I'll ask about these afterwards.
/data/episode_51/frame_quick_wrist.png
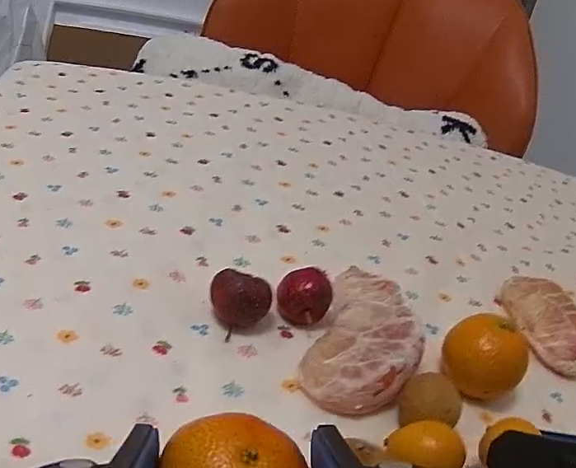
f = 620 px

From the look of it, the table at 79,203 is 30.0 centimeters from the camera.
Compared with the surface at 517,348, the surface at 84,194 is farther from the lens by 6.2 centimeters.
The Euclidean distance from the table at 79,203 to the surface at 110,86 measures 18.4 centimeters.
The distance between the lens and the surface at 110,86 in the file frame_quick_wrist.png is 45.2 centimeters.
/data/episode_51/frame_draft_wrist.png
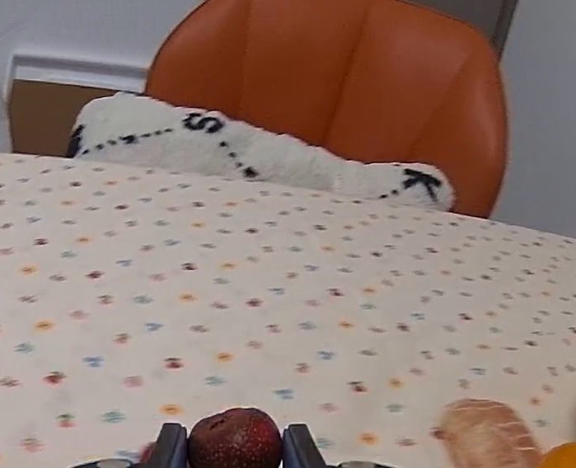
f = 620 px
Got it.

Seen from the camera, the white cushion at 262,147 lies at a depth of 73.1 centimeters.
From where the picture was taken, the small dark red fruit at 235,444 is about 14.5 centimeters away.
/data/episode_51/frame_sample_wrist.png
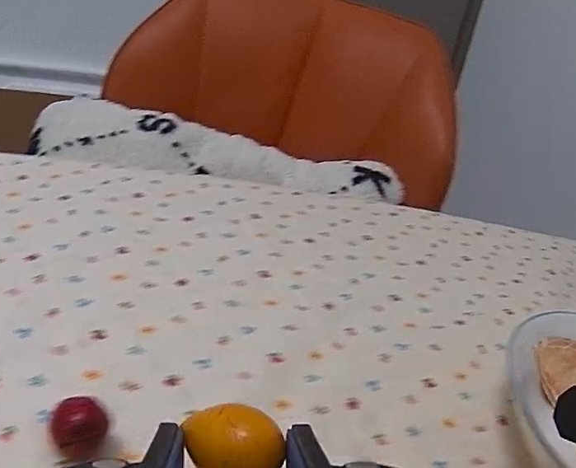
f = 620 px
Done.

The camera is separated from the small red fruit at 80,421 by 20.6 centimeters.
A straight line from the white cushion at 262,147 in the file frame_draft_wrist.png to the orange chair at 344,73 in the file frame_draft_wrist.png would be 17.8 centimeters long.
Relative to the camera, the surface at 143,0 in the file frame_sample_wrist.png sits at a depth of 151.9 centimeters.
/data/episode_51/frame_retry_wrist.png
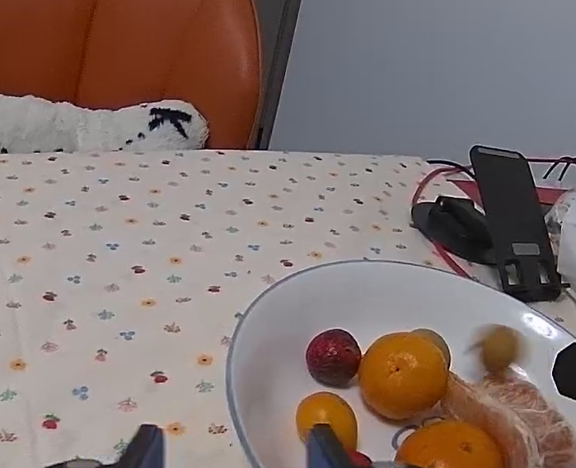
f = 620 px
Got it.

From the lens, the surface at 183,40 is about 70.1 centimeters away.
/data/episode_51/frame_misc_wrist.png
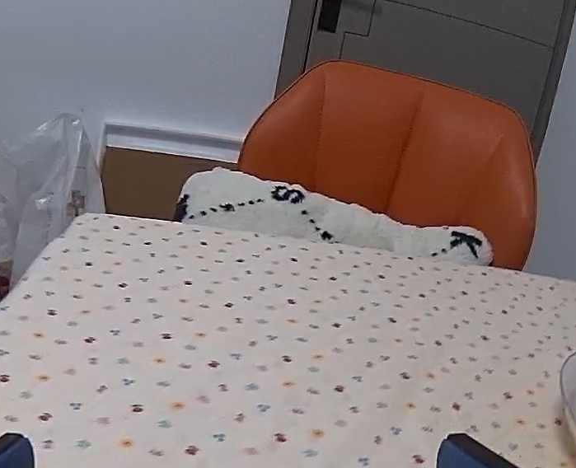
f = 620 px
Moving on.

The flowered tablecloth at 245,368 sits 41.3 centimeters from the camera.
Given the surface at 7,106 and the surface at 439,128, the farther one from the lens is the surface at 7,106.
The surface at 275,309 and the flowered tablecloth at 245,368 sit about 9.3 centimeters from each other.
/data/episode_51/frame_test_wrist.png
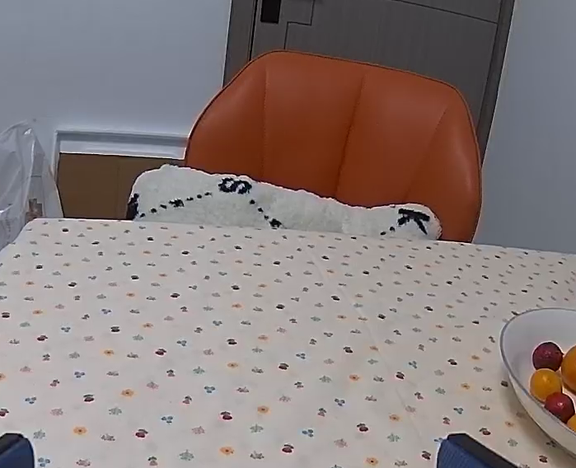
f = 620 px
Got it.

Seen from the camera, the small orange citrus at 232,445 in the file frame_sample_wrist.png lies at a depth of 14.5 centimeters.
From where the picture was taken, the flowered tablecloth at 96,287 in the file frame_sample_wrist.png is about 32.0 centimeters away.
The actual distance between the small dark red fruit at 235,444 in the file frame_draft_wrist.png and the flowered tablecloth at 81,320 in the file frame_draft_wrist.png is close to 16.3 centimeters.
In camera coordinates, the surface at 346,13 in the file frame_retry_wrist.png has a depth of 152.8 centimeters.
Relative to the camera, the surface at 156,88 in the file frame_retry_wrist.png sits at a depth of 72.1 centimeters.
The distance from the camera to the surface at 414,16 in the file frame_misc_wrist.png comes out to 171.3 centimeters.
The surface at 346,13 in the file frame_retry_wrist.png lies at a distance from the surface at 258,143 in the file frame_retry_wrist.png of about 54.5 centimeters.
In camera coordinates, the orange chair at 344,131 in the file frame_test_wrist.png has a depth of 100.3 centimeters.
